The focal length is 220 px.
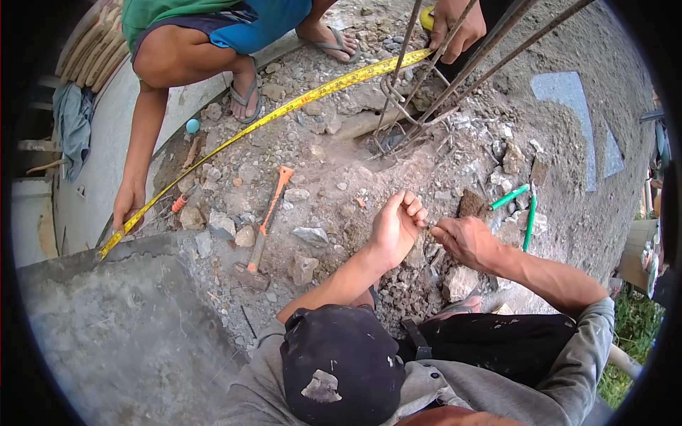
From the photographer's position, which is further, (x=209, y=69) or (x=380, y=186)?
(x=380, y=186)

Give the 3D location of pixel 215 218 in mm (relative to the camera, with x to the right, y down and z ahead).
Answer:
(-406, 10, 592)

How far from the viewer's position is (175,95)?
0.650 meters

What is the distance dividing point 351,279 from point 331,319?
0.165 m

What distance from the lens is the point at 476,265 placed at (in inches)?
11.87

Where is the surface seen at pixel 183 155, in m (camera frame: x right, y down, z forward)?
(-0.668, -0.248, 0.692)

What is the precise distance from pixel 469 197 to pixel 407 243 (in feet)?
0.948

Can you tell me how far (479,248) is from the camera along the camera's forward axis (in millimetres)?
294

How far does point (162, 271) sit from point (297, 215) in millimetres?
495

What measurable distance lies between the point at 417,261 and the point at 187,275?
75.1 cm

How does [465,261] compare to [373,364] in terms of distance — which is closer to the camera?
[373,364]

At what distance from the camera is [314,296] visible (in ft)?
1.159

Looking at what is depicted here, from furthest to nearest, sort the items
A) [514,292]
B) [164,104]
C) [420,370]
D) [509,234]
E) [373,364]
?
[514,292] > [509,234] > [164,104] > [420,370] > [373,364]

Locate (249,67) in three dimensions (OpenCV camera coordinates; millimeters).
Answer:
(-304, -468, 523)

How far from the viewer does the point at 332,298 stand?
34.4 cm

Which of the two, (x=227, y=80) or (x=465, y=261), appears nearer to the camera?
(x=465, y=261)

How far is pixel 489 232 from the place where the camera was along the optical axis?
1.021 ft

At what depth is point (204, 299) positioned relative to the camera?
2.044ft

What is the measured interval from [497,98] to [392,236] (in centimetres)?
61.6

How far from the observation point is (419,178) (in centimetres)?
55.3

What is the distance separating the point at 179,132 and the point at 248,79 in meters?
0.430

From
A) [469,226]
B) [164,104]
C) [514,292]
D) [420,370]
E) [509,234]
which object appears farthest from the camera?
[514,292]

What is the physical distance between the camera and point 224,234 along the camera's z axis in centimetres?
59.6
